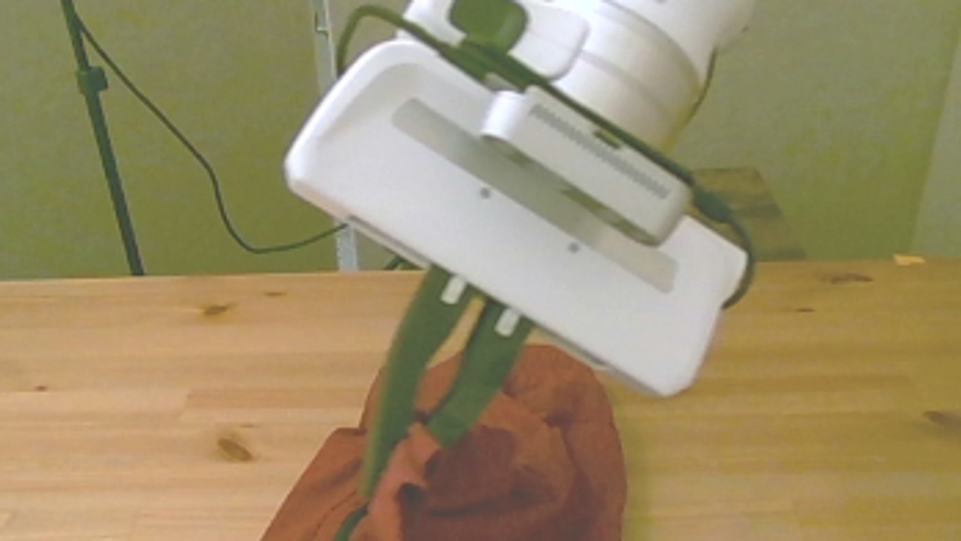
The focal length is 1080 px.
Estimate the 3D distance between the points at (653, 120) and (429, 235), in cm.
10.9
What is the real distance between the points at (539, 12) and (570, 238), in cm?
9.7
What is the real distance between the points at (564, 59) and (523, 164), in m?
0.047
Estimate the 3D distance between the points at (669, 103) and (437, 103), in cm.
10.2
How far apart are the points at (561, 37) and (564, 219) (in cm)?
7.7
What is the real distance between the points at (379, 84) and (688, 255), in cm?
15.6
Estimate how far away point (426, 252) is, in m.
0.458
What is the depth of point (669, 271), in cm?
48.5
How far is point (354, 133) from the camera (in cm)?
45.0
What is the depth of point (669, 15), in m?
0.463
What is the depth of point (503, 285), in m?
0.465
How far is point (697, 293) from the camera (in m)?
0.487
